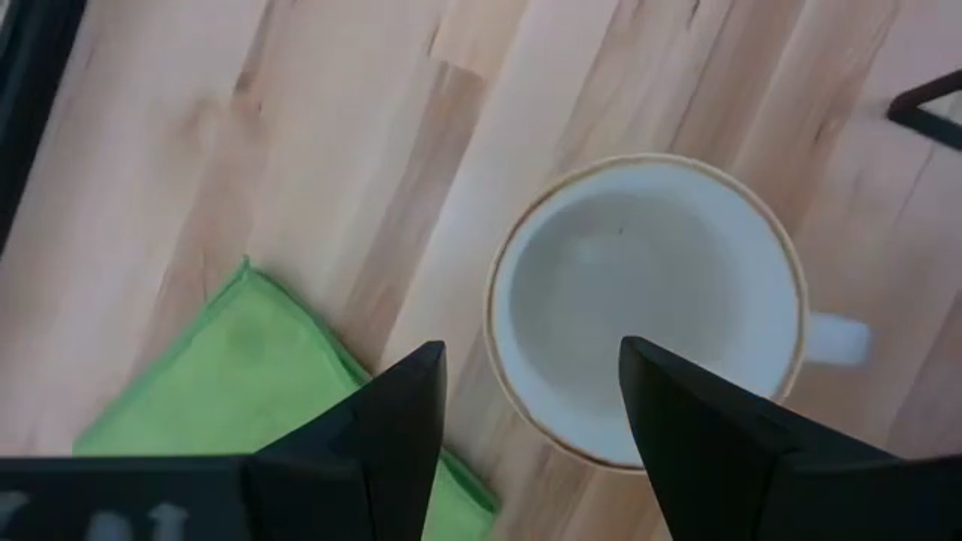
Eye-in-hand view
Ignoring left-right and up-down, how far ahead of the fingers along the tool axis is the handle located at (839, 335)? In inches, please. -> 5 inches
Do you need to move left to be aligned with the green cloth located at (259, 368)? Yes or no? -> Yes
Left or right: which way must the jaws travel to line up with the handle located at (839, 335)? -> Right
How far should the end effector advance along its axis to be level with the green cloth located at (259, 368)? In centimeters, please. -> 13 centimeters
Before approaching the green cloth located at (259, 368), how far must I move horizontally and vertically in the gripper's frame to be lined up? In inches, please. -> 5 inches left; 3 inches down
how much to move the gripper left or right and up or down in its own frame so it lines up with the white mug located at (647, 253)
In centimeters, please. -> 7 centimeters right; 2 centimeters down
